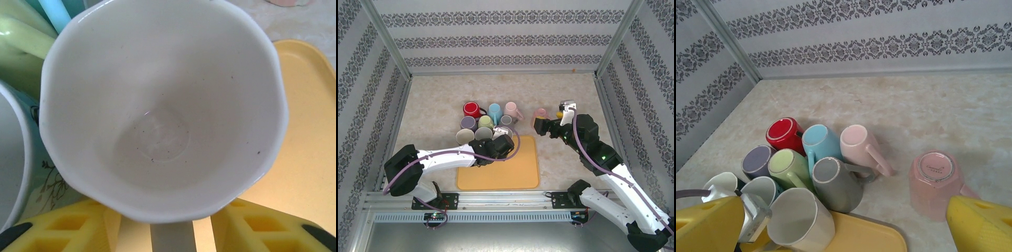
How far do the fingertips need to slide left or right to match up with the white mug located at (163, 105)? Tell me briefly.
It's 0.1 in to the left.
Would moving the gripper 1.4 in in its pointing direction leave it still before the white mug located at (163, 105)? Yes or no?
yes
